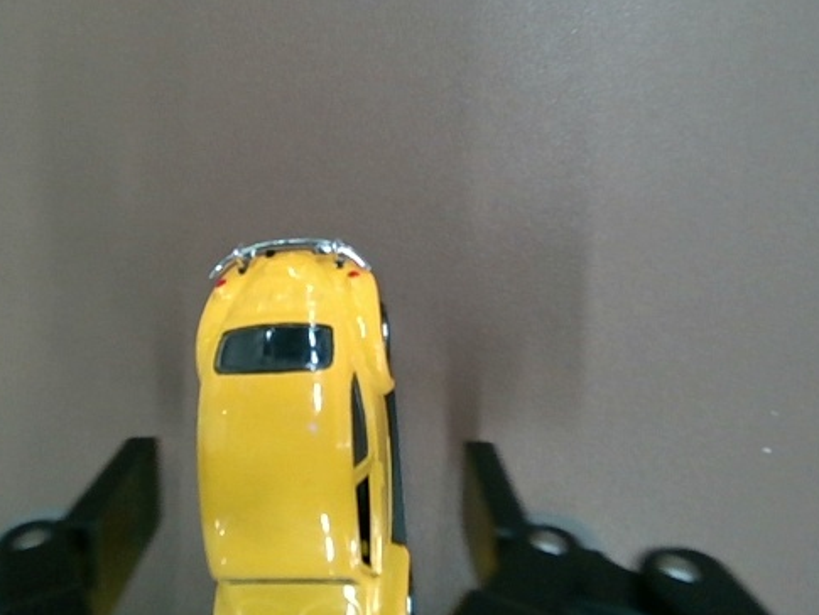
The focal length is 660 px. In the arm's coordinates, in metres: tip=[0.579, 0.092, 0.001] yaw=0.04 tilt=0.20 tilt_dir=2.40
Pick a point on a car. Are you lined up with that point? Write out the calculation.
Car: pixel (296, 448)
Spot straight below the gripper: (315, 467)
Gap right in the image ~ 0.005 m (as if seen from straight overhead; perspective puts the point's pixel left of the landing spot)
Gap up in the image ~ 0.018 m
Image right, in the arm's axes = (cos(yaw), sin(yaw)) = (cos(0.04), sin(0.04)) = (0.999, 0.040)
Image up, in the arm's axes = (-sin(yaw), cos(yaw)) = (-0.040, 0.999)
Move = gap right * image right + gap up * image up = 0.005 * (0.999, 0.040) + 0.018 * (-0.040, 0.999) = (0.004, 0.018) m
Target = tip + move = (0.579, 0.092) + (0.004, 0.018) = (0.583, 0.110) m
Distance to move = sqrt(0.004**2 + 0.018**2) = 0.018 m
Lined up (within 0.02 m)? 0.018 < 0.02, so yes
